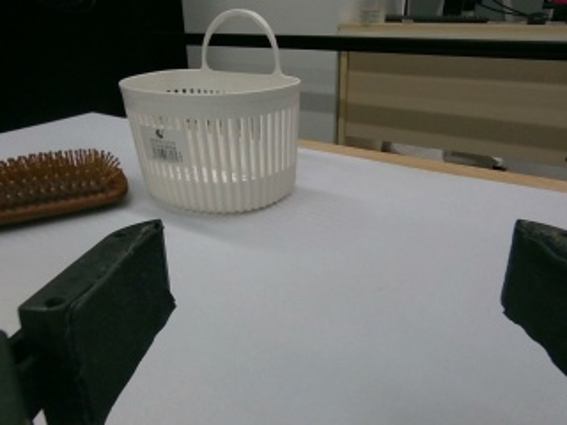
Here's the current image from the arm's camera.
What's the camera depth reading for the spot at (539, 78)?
The camera is 45.4 inches from the spot at (539, 78).
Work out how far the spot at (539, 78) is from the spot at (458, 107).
Straight line: 9.8 inches.
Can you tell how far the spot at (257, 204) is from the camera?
It's 12.9 inches away.
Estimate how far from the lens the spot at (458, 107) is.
Around 51.5 inches.
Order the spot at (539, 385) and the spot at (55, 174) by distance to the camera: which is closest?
That would be the spot at (539, 385).
